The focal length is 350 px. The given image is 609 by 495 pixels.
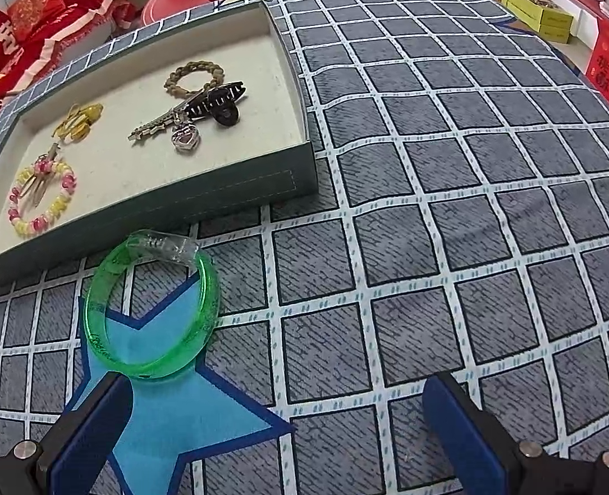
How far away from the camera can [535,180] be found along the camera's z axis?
162 millimetres

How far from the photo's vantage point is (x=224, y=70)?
0.25m

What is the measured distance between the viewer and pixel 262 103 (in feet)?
0.72

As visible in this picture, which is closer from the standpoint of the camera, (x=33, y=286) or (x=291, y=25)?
(x=33, y=286)

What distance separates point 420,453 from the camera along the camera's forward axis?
11.1cm

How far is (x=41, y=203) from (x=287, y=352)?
231mm

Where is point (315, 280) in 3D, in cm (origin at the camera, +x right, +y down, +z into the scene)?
(0.5, 1.5, 15.2)

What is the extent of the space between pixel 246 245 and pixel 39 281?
5.95 inches

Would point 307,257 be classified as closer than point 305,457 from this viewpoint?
No

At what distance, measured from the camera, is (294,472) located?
0.11m

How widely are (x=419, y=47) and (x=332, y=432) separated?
275mm

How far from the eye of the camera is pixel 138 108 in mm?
247

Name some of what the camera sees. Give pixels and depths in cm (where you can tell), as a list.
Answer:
- brownish bracelet [174,82]
- silver chain [185,138]
- green bangle [211,293]
- pastel bead bracelet [28,228]
- yellow clip [78,121]: 26.4 cm
- tray [151,208]: 15.8 cm

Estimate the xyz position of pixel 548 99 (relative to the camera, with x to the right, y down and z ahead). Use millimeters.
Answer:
(184, -115, 194)

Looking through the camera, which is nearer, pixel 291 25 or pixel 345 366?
pixel 345 366

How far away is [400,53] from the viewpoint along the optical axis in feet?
0.77

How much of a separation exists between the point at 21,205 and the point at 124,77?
156 millimetres

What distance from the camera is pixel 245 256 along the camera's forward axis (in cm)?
16.4
